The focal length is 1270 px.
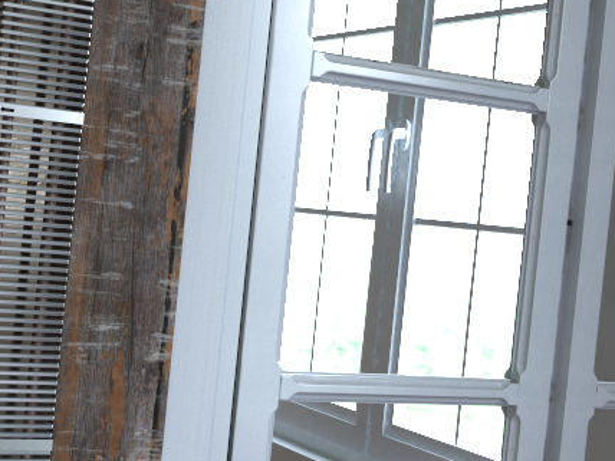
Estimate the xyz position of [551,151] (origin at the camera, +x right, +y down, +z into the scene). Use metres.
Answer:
(0.35, -0.12, 1.90)

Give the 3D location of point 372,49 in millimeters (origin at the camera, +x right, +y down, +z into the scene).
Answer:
(88, -248, 1754)

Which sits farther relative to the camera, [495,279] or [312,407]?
[495,279]

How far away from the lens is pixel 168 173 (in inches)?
62.6

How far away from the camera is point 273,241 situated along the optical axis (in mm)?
1679

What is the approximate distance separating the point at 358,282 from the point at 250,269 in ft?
0.58

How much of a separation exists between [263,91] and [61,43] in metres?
0.28

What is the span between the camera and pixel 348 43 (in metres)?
1.73

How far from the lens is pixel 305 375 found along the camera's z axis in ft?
5.68

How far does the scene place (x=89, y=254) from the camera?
1541mm

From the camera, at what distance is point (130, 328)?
1.57 metres

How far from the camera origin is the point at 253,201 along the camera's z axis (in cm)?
166

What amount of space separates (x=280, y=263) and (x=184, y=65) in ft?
0.97

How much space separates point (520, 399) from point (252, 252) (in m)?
0.50

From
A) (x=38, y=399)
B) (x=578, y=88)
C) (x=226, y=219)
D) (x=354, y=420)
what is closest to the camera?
(x=38, y=399)

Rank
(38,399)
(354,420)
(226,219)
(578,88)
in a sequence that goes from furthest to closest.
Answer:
(578,88)
(354,420)
(226,219)
(38,399)

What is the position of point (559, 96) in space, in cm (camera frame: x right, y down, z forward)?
(37, -20, 191)

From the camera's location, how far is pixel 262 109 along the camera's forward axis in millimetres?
1658

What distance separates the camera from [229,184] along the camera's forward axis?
5.39 feet

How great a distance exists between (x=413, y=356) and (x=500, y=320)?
16cm

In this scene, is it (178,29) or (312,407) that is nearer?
(178,29)

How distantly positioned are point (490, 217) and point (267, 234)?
0.37m

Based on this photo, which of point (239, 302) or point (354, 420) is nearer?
point (239, 302)
